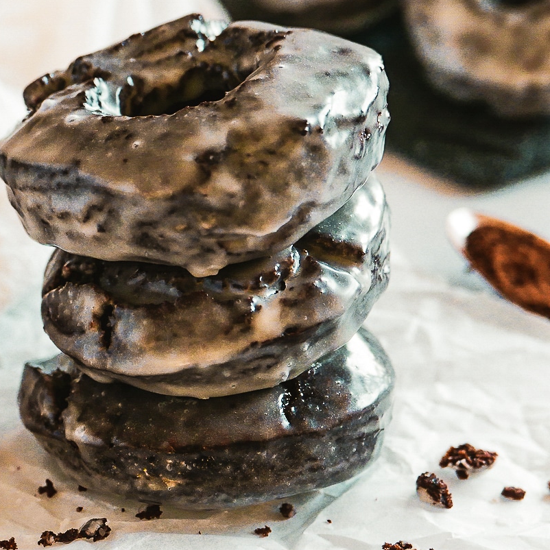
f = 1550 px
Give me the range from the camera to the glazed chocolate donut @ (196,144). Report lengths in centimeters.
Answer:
31.2 cm
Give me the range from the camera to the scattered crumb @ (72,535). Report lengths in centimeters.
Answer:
34.0 cm
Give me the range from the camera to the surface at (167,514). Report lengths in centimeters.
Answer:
34.8 cm
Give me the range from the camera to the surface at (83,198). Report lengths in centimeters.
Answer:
31.9 cm
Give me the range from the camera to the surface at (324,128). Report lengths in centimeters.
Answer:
31.4 cm
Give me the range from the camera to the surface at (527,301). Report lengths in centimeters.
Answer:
41.9 cm
